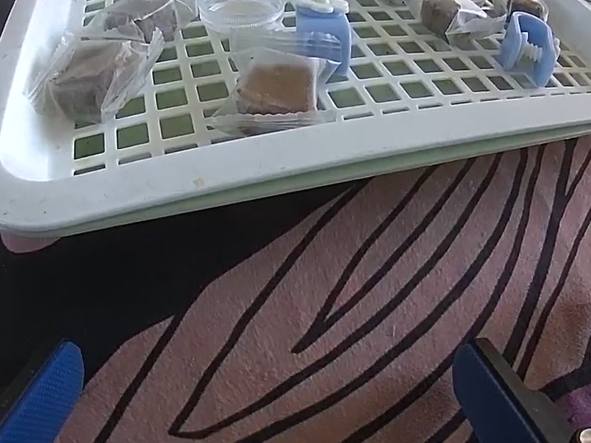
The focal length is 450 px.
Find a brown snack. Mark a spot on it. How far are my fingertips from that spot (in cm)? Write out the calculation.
Where the fingertips would meet: pixel (264, 329), depth ≈ 13.1 cm
Brown snack: pixel (272, 88), depth ≈ 13.5 cm
Forward = object depth - fingertip depth = 13.5 - 13.1 = 0.4 cm
Right of the fingertips ≈ 0.2 cm
Down from the fingertips ≈ -7.2 cm
Distance = √(forward² + right² + down²) = √(0.4² + 0.2² + (-7.2)²) = 7.2 cm
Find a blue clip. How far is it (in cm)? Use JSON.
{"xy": [529, 48], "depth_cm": 17.4}
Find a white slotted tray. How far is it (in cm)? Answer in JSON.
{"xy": [56, 158], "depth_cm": 14.2}
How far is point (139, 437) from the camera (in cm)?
10.1
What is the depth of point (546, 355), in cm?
11.5
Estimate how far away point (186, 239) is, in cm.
13.9
